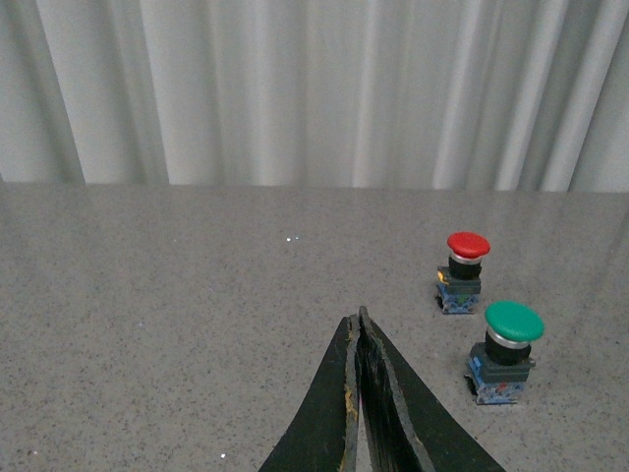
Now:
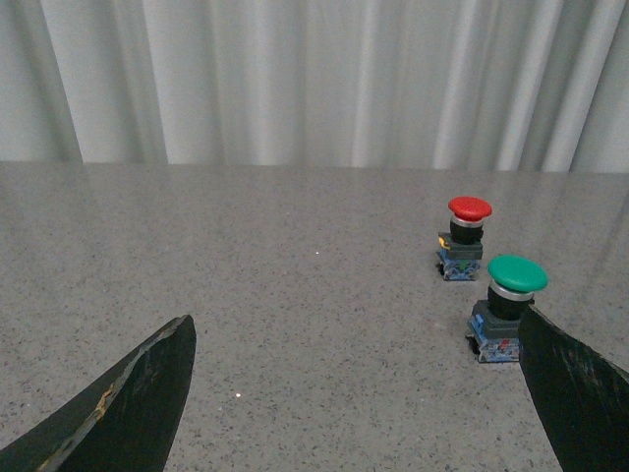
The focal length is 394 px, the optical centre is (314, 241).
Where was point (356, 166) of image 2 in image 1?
[356, 186]
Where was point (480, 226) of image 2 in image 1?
[478, 263]
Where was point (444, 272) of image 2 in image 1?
[443, 306]
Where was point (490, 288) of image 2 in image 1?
[488, 334]
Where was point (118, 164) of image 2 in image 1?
[120, 185]
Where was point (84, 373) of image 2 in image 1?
[89, 417]
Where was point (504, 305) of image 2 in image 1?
[501, 351]
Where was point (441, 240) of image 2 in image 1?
[440, 275]
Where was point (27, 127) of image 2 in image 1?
[30, 148]
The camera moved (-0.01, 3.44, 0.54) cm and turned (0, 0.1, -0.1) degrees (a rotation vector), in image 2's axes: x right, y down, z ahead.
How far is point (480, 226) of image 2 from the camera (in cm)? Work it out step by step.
Match in image 1: (478, 263)
Lens distortion: small
With the camera's turn undone = (478, 263) rotated by (0, -0.1, 0.1) degrees = (477, 263)
Disparity in y = 263 - 226 = 37 px
Pixels from centre = 263 - 241 = 22 px
Depth = (focal length · move down - pixels from centre · move ahead) / disparity = (394 · 3.44 - 22 · 0.54) / 37 = (1355.36 - 11.88) / 37 = 1343.48 / 37 = 36.3 cm
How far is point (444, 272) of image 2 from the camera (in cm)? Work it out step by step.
Match in image 1: (443, 306)
Lens distortion: small
With the camera's turn undone = (443, 306) rotated by (0, -0.1, 0.1) degrees = (442, 306)
Disparity in y = 306 - 272 = 34 px
Pixels from centre = 306 - 241 = 65 px
Depth = (focal length · move down - pixels from centre · move ahead) / disparity = (394 · 3.44 - 65 · 0.54) / 34 = (1355.36 - 35.1) / 34 = 1320.26 / 34 = 38.8 cm
